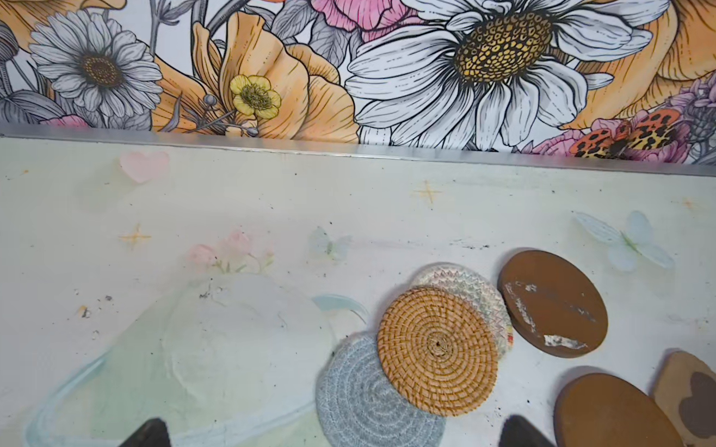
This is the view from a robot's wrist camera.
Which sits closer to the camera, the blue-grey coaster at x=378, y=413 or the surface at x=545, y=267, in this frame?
The blue-grey coaster at x=378, y=413
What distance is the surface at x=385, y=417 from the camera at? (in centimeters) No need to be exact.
Around 30cm
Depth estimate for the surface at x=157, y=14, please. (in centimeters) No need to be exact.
Around 36cm
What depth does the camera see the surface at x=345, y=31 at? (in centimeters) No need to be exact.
Around 40cm
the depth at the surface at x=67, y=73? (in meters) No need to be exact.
Around 0.40m
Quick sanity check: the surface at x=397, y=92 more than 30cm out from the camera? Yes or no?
Yes
